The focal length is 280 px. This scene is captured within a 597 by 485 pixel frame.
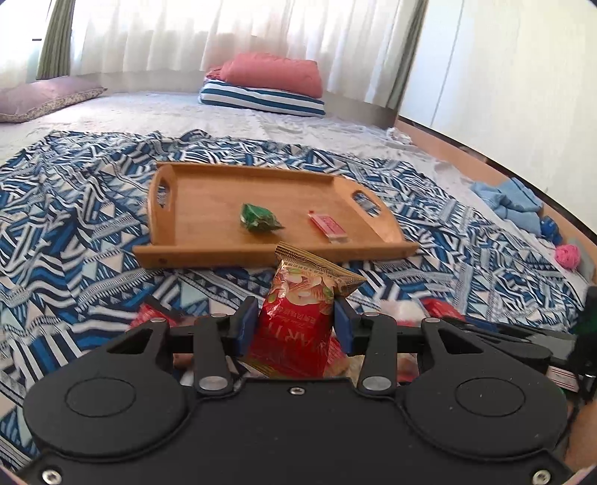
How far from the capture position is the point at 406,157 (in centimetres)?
103.3

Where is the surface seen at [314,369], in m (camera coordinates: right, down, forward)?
(0.008, 0.064, 0.122)

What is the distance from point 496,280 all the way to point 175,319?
469 millimetres

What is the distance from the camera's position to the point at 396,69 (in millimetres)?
1615

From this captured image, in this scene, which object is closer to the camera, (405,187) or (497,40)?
(405,187)

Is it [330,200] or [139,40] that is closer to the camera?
[330,200]

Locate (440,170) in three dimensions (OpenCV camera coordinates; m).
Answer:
(0.591, -0.264, 1.016)

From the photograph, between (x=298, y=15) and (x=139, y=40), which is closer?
(x=139, y=40)

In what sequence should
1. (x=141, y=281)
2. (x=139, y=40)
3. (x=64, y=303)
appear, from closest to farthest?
1. (x=64, y=303)
2. (x=141, y=281)
3. (x=139, y=40)

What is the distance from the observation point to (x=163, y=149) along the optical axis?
537 mm

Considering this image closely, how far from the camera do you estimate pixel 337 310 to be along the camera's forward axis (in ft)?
0.415

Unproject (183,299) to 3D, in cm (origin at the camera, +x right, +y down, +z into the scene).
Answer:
(-10.5, 6.0, 23.9)

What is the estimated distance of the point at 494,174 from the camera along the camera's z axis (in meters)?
1.003

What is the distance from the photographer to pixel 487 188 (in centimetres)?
81.5

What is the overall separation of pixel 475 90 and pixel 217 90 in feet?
4.128

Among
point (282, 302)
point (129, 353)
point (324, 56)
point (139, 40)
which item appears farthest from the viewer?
point (324, 56)

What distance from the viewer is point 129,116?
794 millimetres

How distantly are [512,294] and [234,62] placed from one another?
1460 mm

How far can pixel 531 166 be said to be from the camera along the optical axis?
2.662 ft

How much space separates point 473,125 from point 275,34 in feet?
4.049

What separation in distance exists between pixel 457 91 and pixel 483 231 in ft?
3.252

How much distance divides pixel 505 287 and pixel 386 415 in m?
0.479

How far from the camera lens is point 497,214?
73.8 cm
